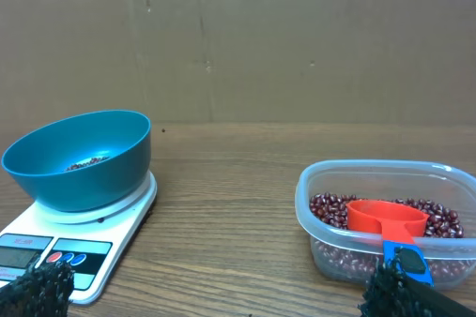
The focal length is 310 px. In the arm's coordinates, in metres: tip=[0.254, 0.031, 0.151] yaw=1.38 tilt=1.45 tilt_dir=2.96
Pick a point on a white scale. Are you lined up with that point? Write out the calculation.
White scale: pixel (82, 238)
Where the gripper would land if it went straight down: below the picture
Offset right in the picture ≈ -0.167 m
Offset up in the picture ≈ 0.179 m
Picture right, in the arm's axes = (cos(yaw), sin(yaw)) = (cos(1.38), sin(1.38)) = (0.190, 0.982)
Picture up, in the arm's axes = (-sin(yaw), cos(yaw)) = (-0.982, 0.190)
Move = offset right * picture right + offset up * picture up = -0.167 * (0.190, 0.982) + 0.179 * (-0.982, 0.190) = (-0.208, -0.130) m
Goal = tip + move = (0.254, 0.031) + (-0.208, -0.130) = (0.046, -0.099) m
Length of the move = sqrt((-0.208)^2 + (-0.130)^2) = 0.245 m
Lined up (within 0.02 m)? 0.245 >= 0.02, so no
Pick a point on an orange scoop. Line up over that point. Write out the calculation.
Orange scoop: pixel (385, 221)
Where the gripper would land if it went straight down: below the picture
Offset right in the picture ≈ 0.123 m
Offset up in the picture ≈ 0.124 m
Picture right, in the arm's axes = (cos(yaw), sin(yaw)) = (cos(1.38), sin(1.38)) = (0.190, 0.982)
Picture up, in the arm's axes = (-sin(yaw), cos(yaw)) = (-0.982, 0.190)
Move = offset right * picture right + offset up * picture up = 0.123 * (0.190, 0.982) + 0.124 * (-0.982, 0.190) = (-0.098, 0.144) m
Goal = tip + move = (0.254, 0.031) + (-0.098, 0.144) = (0.156, 0.175) m
Length of the move = sqrt((-0.098)^2 + 0.144^2) = 0.174 m
Lined up before moving (within 0.02 m)? 0.174 >= 0.02, so no
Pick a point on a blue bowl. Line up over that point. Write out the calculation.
Blue bowl: pixel (109, 132)
Where the gripper would land if it went straight down: below the picture
Offset right in the picture ≈ -0.175 m
Offset up in the picture ≈ 0.339 m
Picture right, in the arm's axes = (cos(yaw), sin(yaw)) = (cos(1.38), sin(1.38)) = (0.190, 0.982)
Picture up, in the arm's axes = (-sin(yaw), cos(yaw)) = (-0.982, 0.190)
Move = offset right * picture right + offset up * picture up = -0.175 * (0.190, 0.982) + 0.339 * (-0.982, 0.190) = (-0.366, -0.107) m
Goal = tip + move = (0.254, 0.031) + (-0.366, -0.107) = (-0.112, -0.076) m
Length of the move = sqrt((-0.366)^2 + (-0.107)^2) = 0.381 m
Lined up before moving (within 0.02 m)? 0.381 >= 0.02, so no
